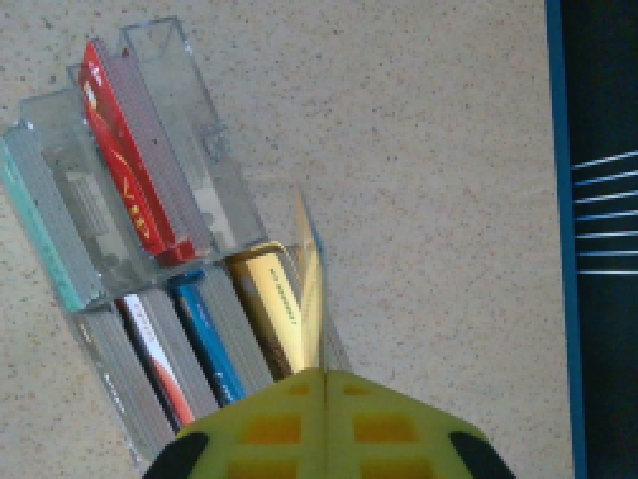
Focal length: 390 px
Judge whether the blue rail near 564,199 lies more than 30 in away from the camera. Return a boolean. False
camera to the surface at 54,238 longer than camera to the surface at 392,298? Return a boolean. False
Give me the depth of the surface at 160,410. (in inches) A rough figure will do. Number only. 7
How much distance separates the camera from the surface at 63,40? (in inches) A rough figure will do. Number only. 9
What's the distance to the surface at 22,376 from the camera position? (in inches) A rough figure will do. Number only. 8
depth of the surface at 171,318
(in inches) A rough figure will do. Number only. 7
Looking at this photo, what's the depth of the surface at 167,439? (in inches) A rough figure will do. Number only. 7
